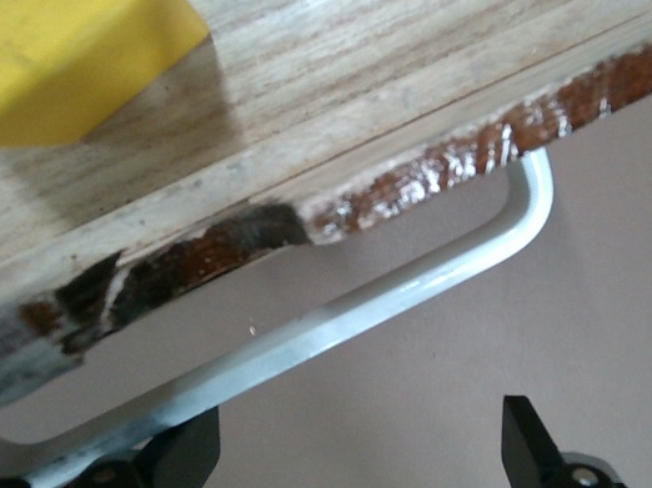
In a straight line, how far is the yellow block at [88, 20] from the fingertips? No need to be exact.

roughly 136 mm

